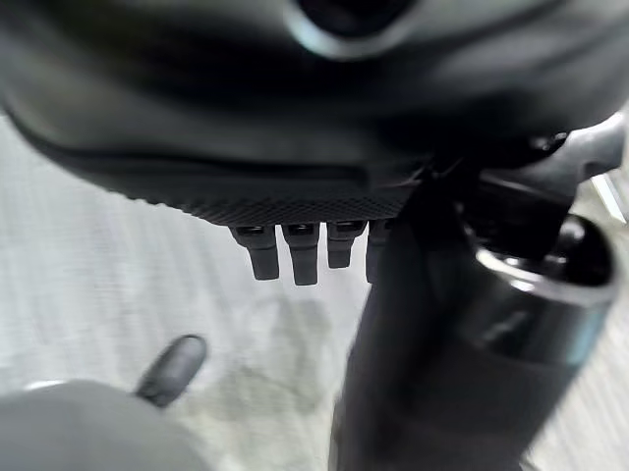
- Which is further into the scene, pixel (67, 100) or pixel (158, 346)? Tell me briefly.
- It's pixel (158, 346).
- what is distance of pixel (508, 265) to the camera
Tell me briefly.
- That's 2.0 inches.
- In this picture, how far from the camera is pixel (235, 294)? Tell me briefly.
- 23.6 inches, roughly.
